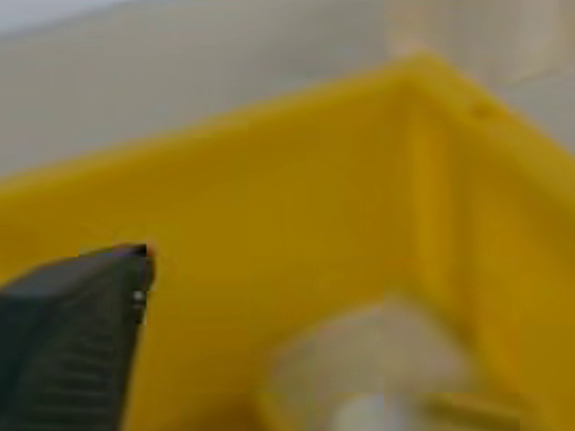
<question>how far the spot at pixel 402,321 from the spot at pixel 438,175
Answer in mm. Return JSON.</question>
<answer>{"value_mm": 38}</answer>
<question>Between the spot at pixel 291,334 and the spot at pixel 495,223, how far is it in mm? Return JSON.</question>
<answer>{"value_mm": 70}</answer>
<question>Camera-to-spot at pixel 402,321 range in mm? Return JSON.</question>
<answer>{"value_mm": 205}</answer>
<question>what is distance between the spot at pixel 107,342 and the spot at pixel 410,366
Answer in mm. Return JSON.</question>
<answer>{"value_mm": 116}</answer>
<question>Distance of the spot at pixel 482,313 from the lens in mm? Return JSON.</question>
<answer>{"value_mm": 213}</answer>
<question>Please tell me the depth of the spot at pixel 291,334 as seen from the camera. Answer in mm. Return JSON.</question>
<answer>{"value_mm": 233}</answer>
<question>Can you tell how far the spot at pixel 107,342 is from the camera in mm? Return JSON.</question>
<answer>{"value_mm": 88}</answer>
